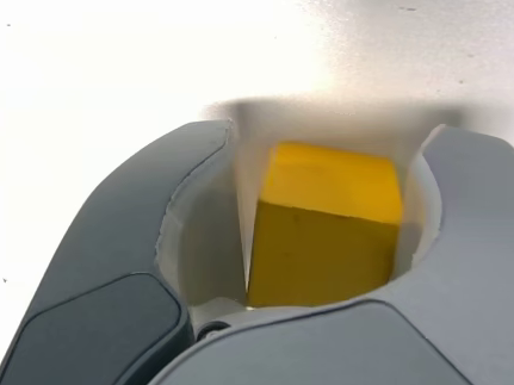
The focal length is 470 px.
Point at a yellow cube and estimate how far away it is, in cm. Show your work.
Position in the image: (328, 211)
Opposite edges: (255, 222), (396, 237)
Size in pixels = sqrt((396 - 255)^2 + (237 - 222)^2) = 142 px
Real size: about 3.7 cm
Depth = focal length * real size / size in pixels = 470 * 3.7 / 142 = 12.2 cm
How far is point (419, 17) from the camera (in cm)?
13.4
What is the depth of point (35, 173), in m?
0.191
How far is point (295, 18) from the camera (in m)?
0.141
